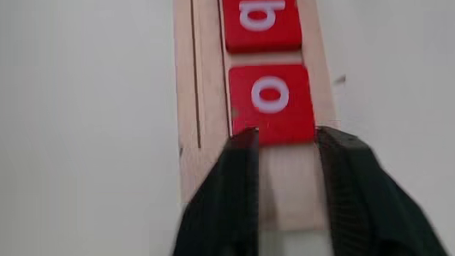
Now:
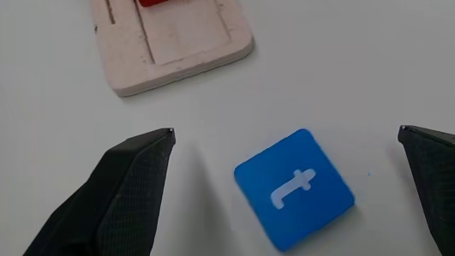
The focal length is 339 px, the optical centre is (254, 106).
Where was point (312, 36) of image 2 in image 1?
hidden
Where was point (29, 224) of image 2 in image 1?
out of view
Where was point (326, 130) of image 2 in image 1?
out of view
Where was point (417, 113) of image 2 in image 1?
out of view
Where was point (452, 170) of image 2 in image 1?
on the gripper
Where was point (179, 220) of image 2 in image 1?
out of view
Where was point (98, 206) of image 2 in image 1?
on the gripper
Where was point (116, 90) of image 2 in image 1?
hidden
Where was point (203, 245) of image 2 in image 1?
out of view
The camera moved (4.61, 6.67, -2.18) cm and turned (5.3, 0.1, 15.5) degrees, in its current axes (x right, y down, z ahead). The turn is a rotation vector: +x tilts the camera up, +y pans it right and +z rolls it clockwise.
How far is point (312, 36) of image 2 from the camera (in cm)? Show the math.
Same point in image 1: hidden, so can't triangulate
Depth ~ 14.6 cm
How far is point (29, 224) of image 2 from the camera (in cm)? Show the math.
Same point in image 1: out of view, so can't triangulate
Depth ~ 11.8 cm
